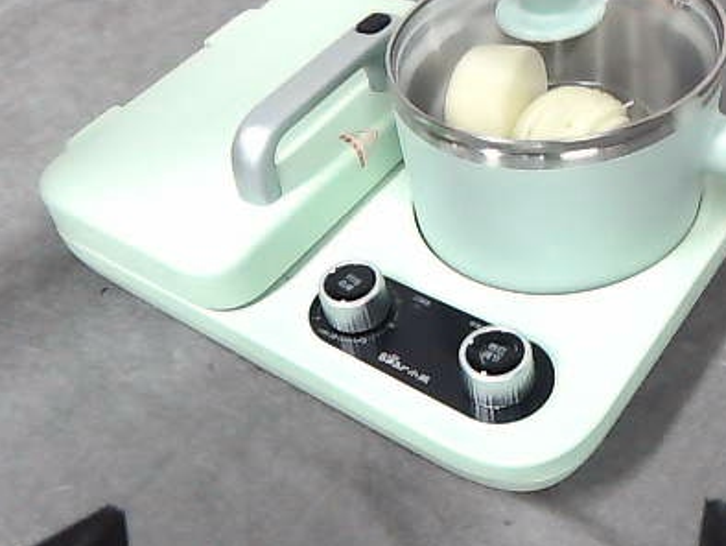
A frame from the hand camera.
[INFO] the point at x=269, y=290 z distance from camera (millimeters): 442
[INFO] estimated depth of the point at x=480, y=4 (millimeters): 428
[INFO] distance from camera to the point at x=671, y=209 (millimeters): 386
